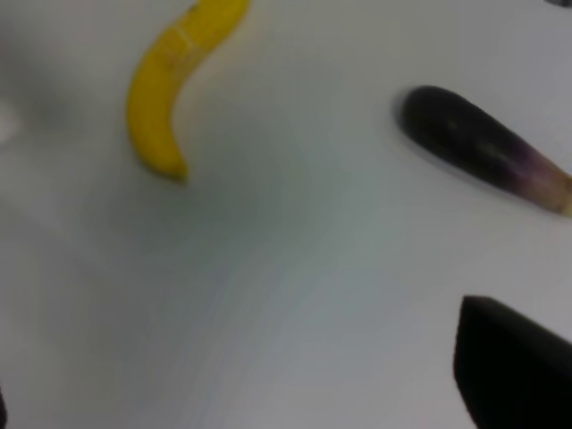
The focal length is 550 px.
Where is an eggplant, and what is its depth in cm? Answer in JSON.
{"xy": [448, 125], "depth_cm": 40.8}
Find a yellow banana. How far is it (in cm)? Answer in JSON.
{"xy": [191, 37], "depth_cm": 43.2}
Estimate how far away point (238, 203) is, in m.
0.428
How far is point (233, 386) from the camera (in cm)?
38.5
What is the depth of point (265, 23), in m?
0.480
